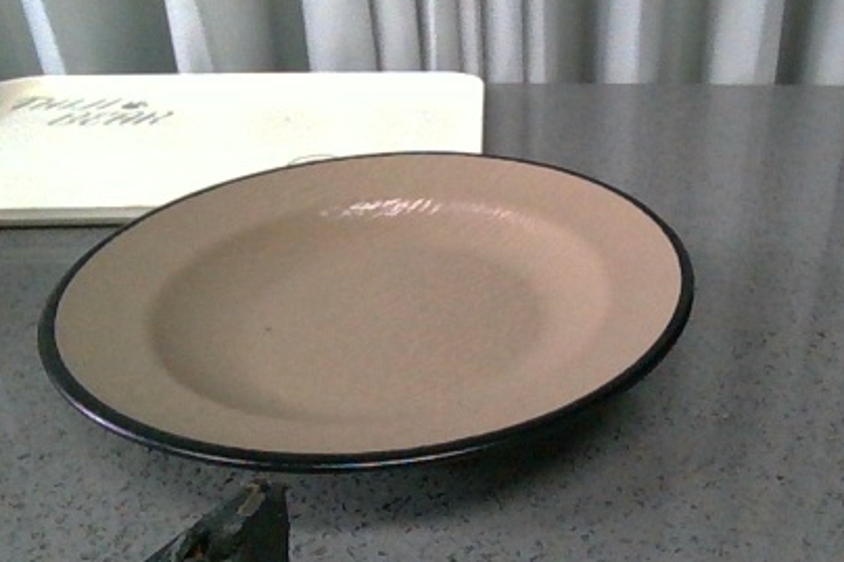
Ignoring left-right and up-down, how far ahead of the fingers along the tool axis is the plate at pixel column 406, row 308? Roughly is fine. 22 cm
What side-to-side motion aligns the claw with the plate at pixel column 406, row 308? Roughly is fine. left 6 cm
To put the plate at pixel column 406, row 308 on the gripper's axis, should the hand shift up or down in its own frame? down
